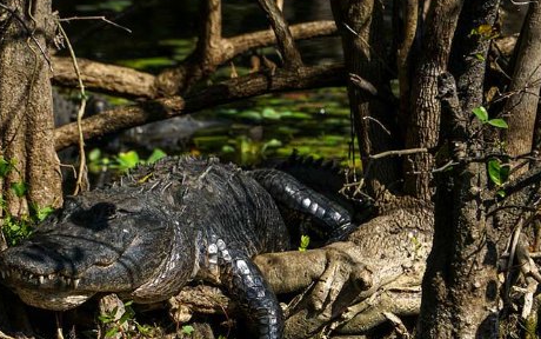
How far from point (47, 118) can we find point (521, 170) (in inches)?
84.7

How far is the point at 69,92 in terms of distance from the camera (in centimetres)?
2043

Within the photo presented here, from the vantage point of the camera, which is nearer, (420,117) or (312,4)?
(420,117)

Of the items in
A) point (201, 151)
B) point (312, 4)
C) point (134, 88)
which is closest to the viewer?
point (134, 88)

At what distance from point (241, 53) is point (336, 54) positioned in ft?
29.2

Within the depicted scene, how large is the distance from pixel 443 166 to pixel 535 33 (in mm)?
4490

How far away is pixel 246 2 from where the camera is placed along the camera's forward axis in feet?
92.5

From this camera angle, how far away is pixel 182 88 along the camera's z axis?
50.6 ft

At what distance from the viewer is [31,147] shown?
42.9 feet

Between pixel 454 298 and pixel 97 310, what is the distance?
3.31m

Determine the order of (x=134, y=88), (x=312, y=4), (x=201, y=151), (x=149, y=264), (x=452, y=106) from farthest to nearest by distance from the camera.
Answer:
(x=312, y=4)
(x=201, y=151)
(x=134, y=88)
(x=149, y=264)
(x=452, y=106)

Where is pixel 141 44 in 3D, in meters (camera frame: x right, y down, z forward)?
(-1.09, -1.06, 24.79)

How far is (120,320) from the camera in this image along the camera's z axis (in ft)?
38.5

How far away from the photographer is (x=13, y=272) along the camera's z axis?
1110cm

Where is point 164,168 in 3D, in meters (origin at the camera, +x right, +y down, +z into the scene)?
(-0.52, 0.00, 14.30)

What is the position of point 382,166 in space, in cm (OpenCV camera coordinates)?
(54, -1, 1391)

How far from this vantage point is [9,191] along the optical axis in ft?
42.6

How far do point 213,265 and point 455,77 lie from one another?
4779 mm

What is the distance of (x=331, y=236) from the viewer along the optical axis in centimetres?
1459

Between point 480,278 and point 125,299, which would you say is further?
point 125,299

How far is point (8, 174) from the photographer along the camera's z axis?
12996mm

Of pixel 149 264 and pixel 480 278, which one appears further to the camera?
pixel 149 264

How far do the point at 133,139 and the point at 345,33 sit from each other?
285 inches
